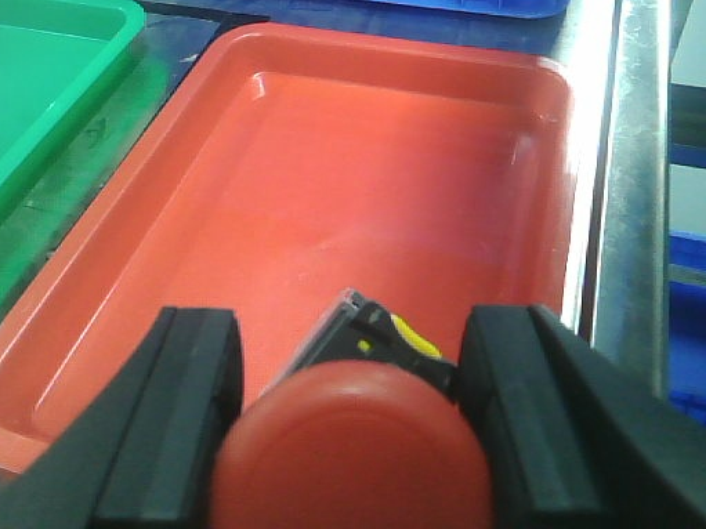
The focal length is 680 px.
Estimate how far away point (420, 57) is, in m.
0.461
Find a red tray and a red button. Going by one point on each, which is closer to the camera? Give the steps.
Red tray: pixel (368, 155), depth ≈ 44.1 cm
Red button: pixel (347, 446), depth ≈ 8.4 cm
Compare the depths: 8.4 < 44.1
Answer: red button
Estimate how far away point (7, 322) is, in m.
0.339
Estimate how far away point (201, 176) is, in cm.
43.8
